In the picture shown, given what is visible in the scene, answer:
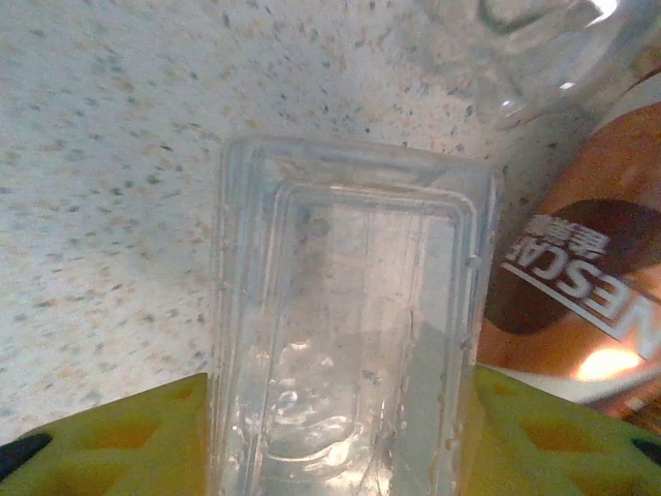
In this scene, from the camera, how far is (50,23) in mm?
124

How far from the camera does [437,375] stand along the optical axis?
93 mm

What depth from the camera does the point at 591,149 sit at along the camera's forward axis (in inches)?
4.80

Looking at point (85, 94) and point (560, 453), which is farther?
point (85, 94)

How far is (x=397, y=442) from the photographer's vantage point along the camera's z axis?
0.095m

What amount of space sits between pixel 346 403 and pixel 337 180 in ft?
0.170

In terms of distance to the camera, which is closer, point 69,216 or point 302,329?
point 302,329

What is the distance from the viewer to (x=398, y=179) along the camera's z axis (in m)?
0.090

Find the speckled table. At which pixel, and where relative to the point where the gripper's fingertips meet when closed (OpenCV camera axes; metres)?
(104, 155), offset (-0.075, -0.064, 0.037)

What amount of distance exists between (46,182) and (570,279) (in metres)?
0.160

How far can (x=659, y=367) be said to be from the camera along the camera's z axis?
0.339 ft

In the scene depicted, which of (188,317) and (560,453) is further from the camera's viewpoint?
(188,317)

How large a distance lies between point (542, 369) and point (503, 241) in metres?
0.055

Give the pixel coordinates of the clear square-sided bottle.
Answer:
[345,340]

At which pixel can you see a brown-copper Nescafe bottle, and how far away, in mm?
[578,300], 105 mm

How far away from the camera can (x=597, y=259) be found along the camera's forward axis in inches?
4.12

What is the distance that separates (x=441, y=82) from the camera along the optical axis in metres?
0.143

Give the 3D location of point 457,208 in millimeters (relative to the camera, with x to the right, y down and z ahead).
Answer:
(29, -9, 91)

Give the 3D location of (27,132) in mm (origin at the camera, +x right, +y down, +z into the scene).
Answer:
(-96, -36, 126)

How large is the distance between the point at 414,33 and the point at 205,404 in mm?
134
